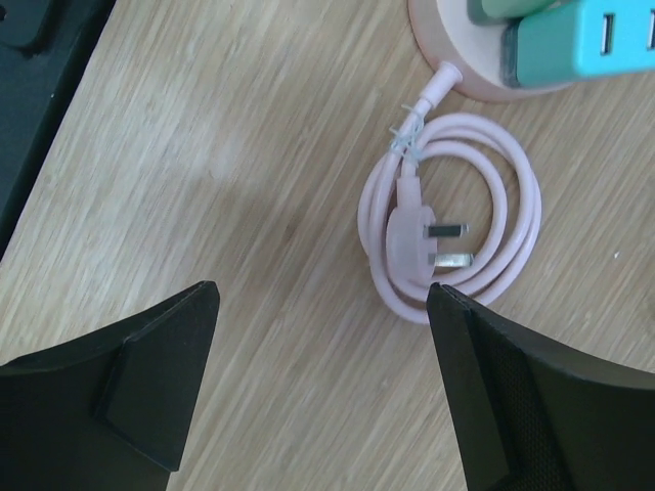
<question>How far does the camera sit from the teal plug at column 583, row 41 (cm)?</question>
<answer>13.2</answer>
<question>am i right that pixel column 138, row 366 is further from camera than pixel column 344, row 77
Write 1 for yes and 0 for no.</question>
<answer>0</answer>
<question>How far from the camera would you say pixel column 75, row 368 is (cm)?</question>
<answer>6.8</answer>
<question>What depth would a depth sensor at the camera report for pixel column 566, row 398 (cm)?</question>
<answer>6.4</answer>
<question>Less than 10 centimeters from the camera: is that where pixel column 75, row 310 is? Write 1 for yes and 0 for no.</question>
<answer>0</answer>
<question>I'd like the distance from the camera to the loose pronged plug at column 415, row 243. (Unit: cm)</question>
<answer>18.5</answer>
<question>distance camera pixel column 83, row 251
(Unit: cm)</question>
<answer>19.0</answer>
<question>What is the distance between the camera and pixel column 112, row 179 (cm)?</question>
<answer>18.5</answer>
